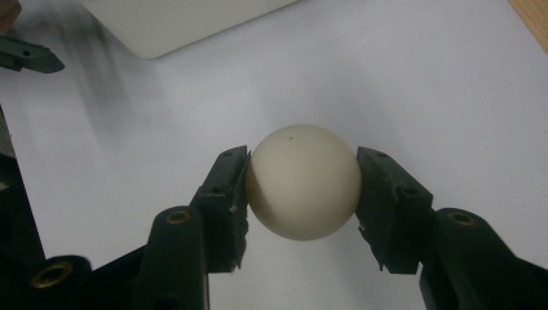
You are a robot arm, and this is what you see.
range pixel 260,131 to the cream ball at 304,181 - 191 mm
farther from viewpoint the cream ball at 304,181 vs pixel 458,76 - pixel 458,76
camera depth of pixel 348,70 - 272 mm
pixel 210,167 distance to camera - 254 mm
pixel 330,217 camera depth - 74 mm
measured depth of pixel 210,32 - 263 mm
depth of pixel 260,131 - 260 mm
